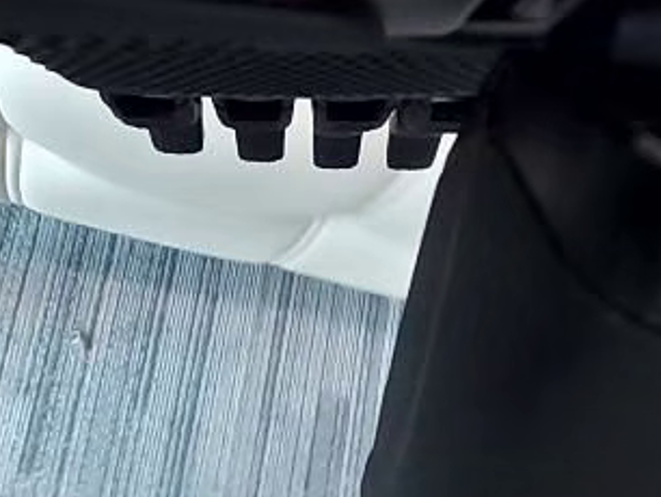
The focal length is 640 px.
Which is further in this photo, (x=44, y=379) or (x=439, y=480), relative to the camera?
(x=44, y=379)

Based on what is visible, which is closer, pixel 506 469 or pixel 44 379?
pixel 506 469

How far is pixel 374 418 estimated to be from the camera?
68.9 cm

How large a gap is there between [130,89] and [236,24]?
27mm

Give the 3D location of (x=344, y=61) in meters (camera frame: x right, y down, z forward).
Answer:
(0.001, -0.019, 0.063)

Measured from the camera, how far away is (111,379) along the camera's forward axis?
594 mm

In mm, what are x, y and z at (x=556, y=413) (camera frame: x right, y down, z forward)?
(19, 14, 54)

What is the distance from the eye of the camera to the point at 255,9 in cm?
5.3

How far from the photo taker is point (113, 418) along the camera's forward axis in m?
0.591

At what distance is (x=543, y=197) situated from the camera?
54mm

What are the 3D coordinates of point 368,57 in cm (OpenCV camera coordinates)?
(0.4, -1.8, 6.1)

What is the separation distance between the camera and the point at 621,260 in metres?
0.049

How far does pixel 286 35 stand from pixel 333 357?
0.637 metres

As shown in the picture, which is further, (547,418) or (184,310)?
(184,310)

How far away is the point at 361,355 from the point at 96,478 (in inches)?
11.17

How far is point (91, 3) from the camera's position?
5.3 centimetres

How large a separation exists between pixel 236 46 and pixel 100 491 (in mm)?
605

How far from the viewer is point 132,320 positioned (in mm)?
607

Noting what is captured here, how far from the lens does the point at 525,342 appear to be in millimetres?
56
